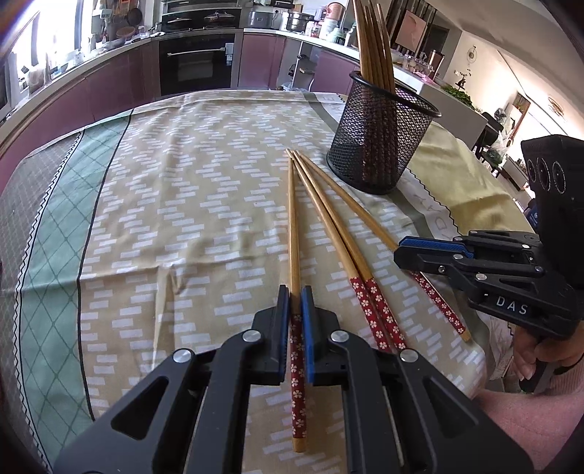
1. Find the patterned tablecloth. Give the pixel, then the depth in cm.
<183, 204>, 15.4 centimetres
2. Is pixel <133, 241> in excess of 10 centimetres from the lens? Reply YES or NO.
YES
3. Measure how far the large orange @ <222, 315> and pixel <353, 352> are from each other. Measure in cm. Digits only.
no large orange in view
